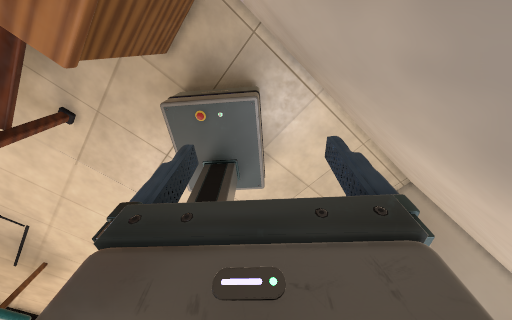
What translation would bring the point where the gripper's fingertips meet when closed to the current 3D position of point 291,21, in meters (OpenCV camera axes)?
(0.066, -0.264, 0.208)

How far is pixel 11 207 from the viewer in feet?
5.133

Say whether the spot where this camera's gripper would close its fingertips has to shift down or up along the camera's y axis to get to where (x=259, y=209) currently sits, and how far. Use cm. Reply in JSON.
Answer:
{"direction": "down", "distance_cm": 2.7}

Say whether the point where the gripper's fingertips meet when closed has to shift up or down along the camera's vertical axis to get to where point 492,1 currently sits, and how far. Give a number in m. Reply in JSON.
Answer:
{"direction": "up", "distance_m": 0.053}

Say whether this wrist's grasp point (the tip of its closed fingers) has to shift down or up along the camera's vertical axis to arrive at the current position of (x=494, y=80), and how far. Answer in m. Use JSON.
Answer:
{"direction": "up", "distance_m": 0.034}

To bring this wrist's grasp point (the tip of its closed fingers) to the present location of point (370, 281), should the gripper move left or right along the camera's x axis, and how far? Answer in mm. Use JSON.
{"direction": "right", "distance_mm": 26}

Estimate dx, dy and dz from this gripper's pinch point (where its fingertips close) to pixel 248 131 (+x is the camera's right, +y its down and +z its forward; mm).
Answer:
(-38, -125, 723)

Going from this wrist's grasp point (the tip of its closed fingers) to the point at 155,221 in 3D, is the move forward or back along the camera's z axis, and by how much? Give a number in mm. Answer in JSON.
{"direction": "back", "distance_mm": 92}

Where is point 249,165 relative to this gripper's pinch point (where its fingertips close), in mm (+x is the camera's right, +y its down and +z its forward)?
(-37, 37, 820)

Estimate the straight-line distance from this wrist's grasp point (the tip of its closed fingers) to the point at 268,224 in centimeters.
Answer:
10.2

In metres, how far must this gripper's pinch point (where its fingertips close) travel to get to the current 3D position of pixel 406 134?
0.335

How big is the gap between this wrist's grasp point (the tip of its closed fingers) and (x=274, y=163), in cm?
112.4

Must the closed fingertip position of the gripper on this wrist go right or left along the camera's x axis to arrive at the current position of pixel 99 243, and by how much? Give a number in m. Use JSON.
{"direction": "left", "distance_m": 0.057}

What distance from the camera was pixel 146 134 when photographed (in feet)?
3.915

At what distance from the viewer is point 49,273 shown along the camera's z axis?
2.090 m

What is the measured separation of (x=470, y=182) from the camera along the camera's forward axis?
0.272 m

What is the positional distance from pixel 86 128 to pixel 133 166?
0.345 metres

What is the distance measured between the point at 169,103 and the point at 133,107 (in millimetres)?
437

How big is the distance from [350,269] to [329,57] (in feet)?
1.292

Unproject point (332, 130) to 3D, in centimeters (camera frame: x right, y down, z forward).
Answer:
(46.3, -17.9, 114.9)
